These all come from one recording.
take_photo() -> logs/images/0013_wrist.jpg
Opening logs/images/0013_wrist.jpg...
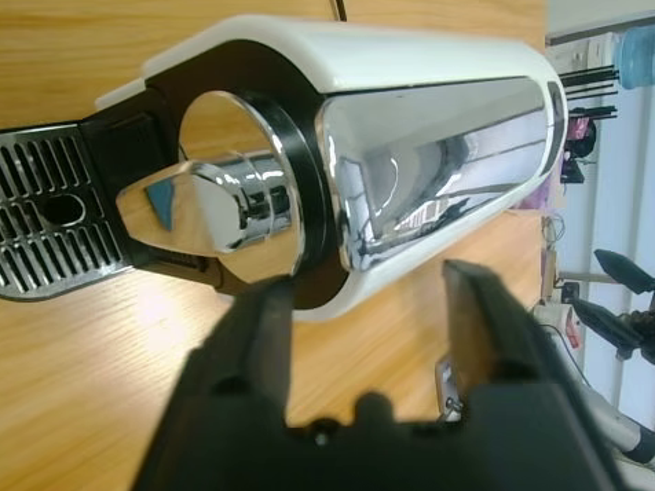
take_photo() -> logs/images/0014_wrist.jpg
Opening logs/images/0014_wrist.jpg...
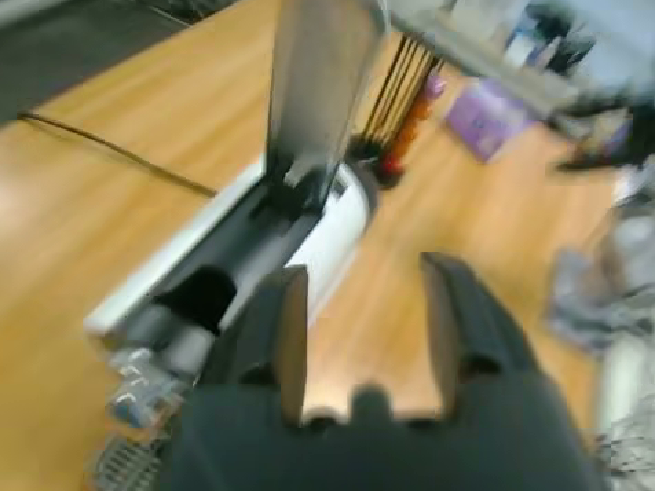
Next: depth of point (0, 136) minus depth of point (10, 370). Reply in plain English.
by 0.132 m
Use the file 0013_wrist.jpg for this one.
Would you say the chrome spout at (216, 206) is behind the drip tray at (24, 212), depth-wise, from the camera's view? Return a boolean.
false
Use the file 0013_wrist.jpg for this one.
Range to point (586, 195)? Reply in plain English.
Close to 2.315 m.
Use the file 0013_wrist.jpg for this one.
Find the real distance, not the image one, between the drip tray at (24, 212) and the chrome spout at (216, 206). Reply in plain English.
About 0.146 m.
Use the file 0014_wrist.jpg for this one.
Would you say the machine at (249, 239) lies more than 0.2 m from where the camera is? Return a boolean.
true
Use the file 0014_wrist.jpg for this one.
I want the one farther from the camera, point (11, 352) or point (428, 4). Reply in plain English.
point (428, 4)
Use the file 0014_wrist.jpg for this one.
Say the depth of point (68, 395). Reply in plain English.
It's roughly 0.372 m from the lens.
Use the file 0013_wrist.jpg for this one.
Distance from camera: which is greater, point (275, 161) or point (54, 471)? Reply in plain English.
It would be point (54, 471).
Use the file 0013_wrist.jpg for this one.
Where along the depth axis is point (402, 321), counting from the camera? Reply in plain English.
Close to 0.535 m.
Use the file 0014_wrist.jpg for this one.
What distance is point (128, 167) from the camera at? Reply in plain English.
0.530 m from the camera.
